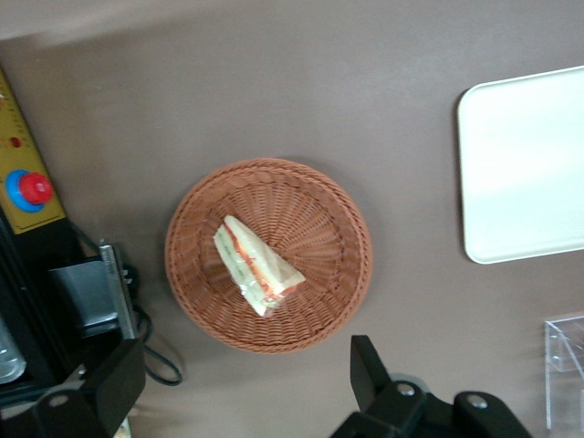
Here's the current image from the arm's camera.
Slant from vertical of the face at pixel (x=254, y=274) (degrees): 45 deg
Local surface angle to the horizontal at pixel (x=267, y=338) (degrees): 58 deg
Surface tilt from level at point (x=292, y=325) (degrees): 49 deg
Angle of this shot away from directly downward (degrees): 14 deg
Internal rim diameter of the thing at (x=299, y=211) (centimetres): 27.4 cm
